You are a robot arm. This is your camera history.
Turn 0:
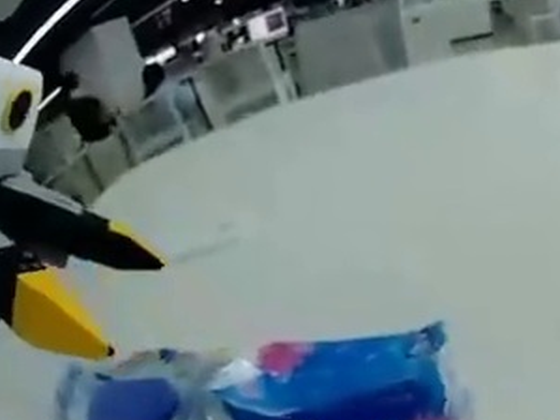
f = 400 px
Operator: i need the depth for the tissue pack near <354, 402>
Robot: Roughly 0.5 ft.
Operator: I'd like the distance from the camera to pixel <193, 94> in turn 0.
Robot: Roughly 10.6 ft.
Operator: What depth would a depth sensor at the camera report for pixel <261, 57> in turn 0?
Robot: Roughly 8.2 ft.
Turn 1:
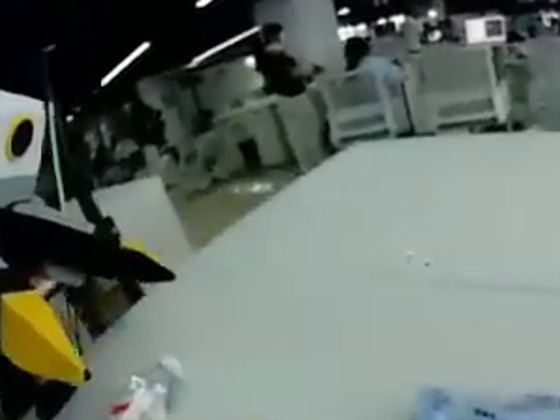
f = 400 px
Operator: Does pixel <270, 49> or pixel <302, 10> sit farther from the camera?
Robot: Pixel <302, 10>.
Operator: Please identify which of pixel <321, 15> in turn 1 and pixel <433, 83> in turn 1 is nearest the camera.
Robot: Pixel <433, 83> in turn 1.
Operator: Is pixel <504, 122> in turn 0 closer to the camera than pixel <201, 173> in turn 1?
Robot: Yes.
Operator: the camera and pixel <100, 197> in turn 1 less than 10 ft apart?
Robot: Yes.
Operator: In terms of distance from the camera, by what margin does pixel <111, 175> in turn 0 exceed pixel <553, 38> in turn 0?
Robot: Roughly 4.9 ft.
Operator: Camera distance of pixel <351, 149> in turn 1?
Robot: Roughly 3.8 ft.
